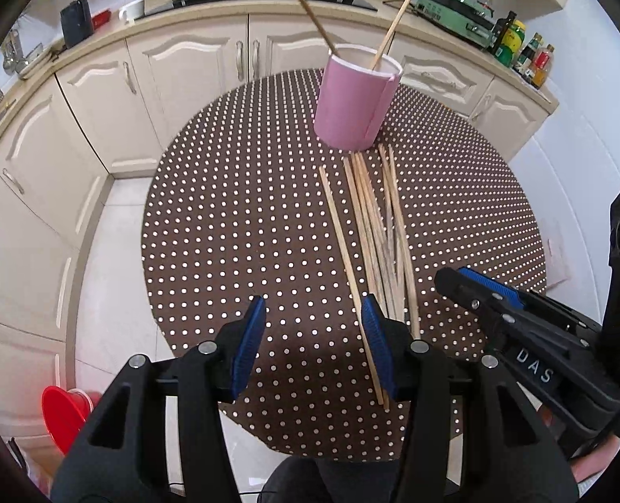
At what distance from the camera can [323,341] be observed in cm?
18.4

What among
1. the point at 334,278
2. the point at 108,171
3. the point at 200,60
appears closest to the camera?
the point at 334,278

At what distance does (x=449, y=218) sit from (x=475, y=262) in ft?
0.20

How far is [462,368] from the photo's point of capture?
0.07 m

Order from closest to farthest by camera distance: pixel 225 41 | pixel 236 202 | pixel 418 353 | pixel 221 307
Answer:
pixel 418 353, pixel 221 307, pixel 236 202, pixel 225 41

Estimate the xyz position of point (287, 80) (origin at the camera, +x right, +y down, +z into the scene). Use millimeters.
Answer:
(-37, -272, 325)

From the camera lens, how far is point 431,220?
0.801ft

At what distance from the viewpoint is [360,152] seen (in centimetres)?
26.7

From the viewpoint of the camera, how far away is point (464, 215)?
25.5cm

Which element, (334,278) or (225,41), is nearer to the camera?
(334,278)

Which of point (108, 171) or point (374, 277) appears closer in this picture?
point (374, 277)

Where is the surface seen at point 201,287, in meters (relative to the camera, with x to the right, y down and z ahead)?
(-0.090, 0.031, 0.189)

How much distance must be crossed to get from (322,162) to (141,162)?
41.36 inches

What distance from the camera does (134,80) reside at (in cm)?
50.1

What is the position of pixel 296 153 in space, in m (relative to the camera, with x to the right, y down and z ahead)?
(-0.015, -0.108, 0.257)

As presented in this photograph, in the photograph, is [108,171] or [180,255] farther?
[108,171]

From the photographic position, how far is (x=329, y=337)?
18.5cm

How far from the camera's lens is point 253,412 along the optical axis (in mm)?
153

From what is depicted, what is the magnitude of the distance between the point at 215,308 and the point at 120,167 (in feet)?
3.87

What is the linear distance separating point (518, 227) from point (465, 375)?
0.33 metres

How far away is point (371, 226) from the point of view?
0.738ft

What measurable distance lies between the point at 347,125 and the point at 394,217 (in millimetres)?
109

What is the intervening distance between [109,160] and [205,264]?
3.802 feet
